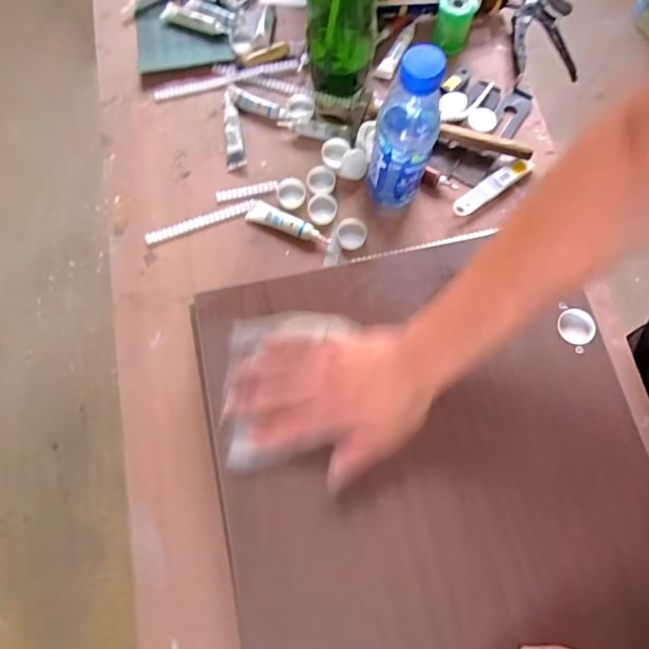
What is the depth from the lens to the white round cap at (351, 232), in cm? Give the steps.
Opposite edges: (351, 217), (351, 251)
True size parallel to the image plane ≈ 4.3 cm
Size in the image = 251 − 217 = 34 px
Focal length ≈ 490 px
Depth = focal length × true size ÷ size in the image = 490 × 4.3 ÷ 34 = 62.0 cm
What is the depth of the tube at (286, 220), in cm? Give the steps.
Opposite edges: (247, 212), (329, 240)
True size parallel to the image plane ≈ 10.9 cm
Size in the image = √((329 − 247)² + (240 − 212)²) = 87 px
Depth = focal length × true size ÷ size in the image = 490 × 10.9 ÷ 87 = 61.4 cm
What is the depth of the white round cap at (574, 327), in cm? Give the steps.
Opposite edges: (556, 327), (596, 327)
True size parallel to the image plane ≈ 4.0 cm
Size in the image = 596 − 556 = 40 px
Depth = focal length × true size ÷ size in the image = 490 × 4.0 ÷ 40 = 49.0 cm
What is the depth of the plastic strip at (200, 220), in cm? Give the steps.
Opposite edges: (144, 241), (255, 203)
True size parallel to the image plane ≈ 14.9 cm
Size in the image = √((255 − 144)² + (241 − 203)²) = 117 px
Depth = focal length × true size ÷ size in the image = 490 × 14.9 ÷ 117 = 62.4 cm
